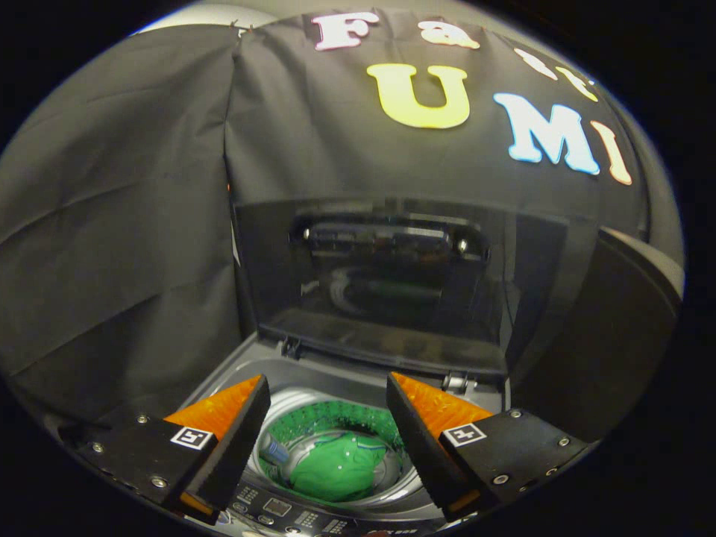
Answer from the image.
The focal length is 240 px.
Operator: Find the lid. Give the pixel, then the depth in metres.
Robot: (381, 280), 0.254m
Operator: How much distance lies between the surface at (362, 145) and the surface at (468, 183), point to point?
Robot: 0.336m
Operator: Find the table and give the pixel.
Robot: Can't see any table
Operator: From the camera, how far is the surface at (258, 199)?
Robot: 0.661m
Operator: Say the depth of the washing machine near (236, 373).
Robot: 0.268m
